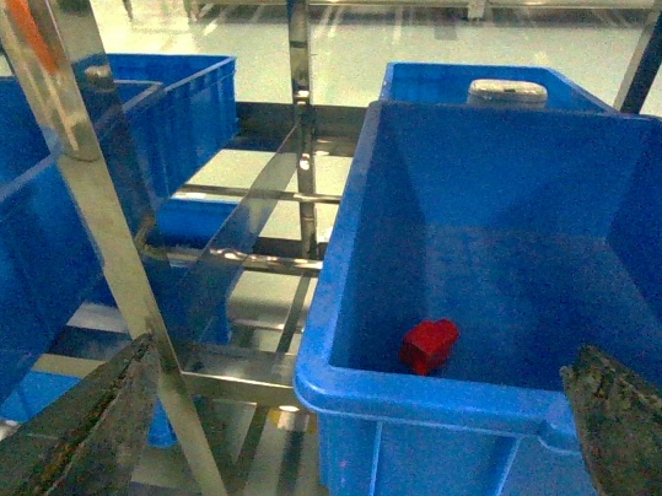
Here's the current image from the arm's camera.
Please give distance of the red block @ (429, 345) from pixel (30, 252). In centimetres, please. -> About 37.7 cm apart.
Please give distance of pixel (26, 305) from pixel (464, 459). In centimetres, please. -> About 40.7 cm apart.
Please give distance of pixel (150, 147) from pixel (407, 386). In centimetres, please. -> About 58.4 cm apart.
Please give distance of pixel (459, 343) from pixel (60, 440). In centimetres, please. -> About 49.0 cm apart.
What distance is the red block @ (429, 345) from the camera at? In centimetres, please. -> Close to 45.4 cm.
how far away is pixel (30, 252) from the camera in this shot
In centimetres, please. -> Maybe 44.5 cm.
